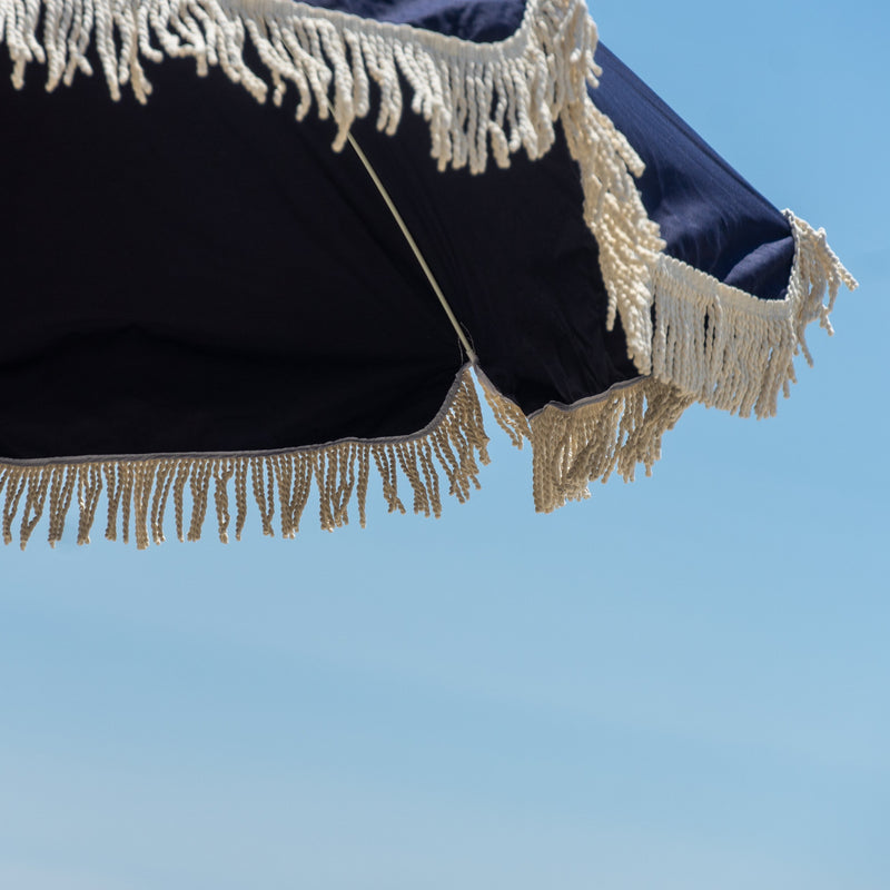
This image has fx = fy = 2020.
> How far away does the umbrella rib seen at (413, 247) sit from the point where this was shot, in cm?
~181.5 centimeters
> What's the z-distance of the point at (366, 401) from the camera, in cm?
~201.6 centimeters
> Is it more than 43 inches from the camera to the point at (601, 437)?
yes
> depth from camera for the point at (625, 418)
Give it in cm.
~187.0 centimeters
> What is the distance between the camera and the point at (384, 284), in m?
~1.886 meters
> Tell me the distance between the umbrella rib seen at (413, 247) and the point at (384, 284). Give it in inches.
~3.2 inches
